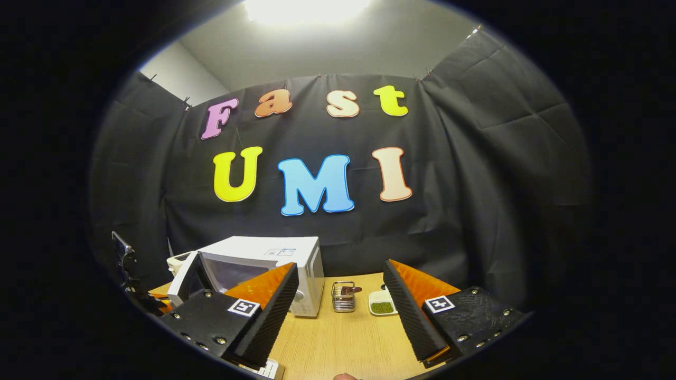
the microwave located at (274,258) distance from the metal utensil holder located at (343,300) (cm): 24
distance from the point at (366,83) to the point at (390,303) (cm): 124
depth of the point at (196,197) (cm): 73
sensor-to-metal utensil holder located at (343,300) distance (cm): 41
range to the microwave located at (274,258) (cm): 40
